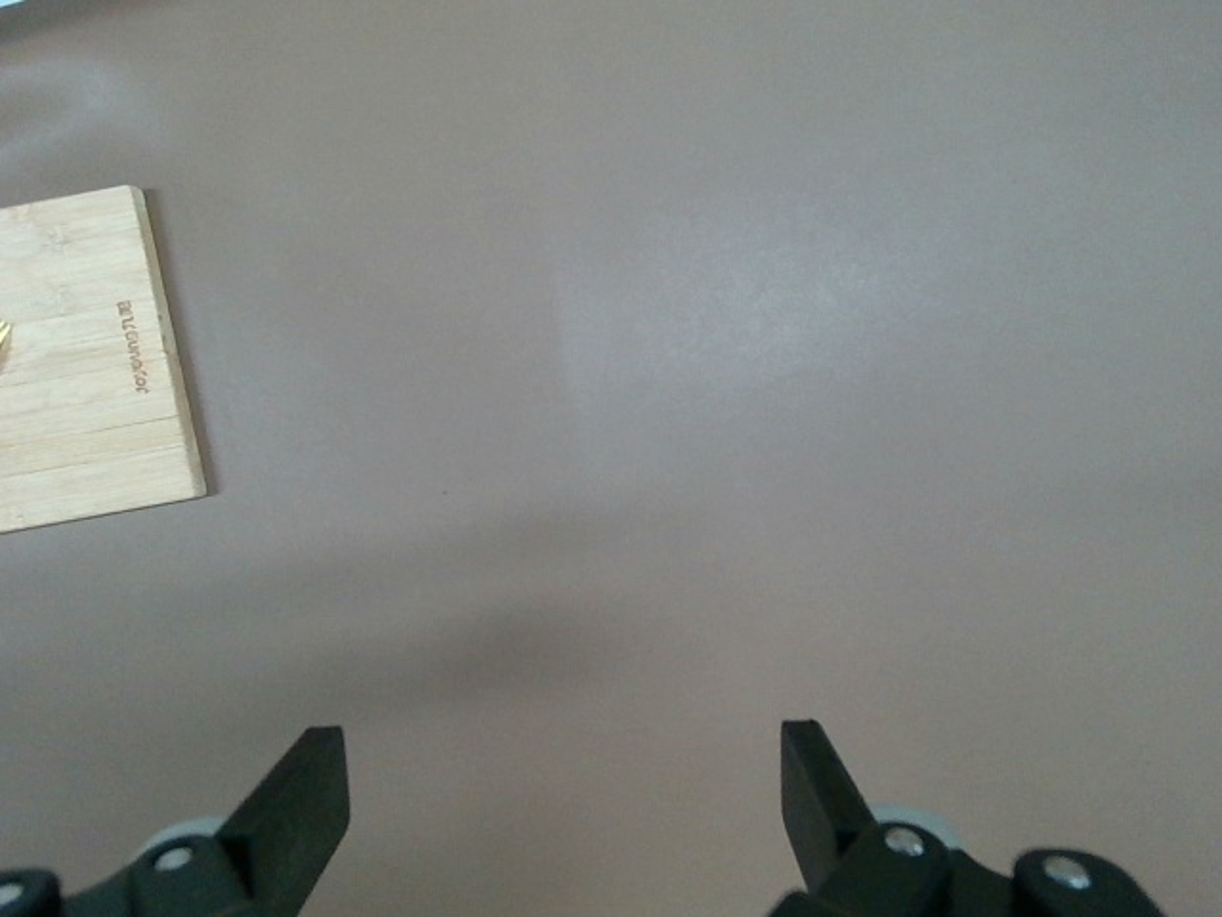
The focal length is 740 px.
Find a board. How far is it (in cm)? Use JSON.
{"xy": [96, 411], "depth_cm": 54.4}
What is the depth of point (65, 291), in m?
0.54
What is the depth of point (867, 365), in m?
0.55
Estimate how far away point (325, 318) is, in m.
0.56
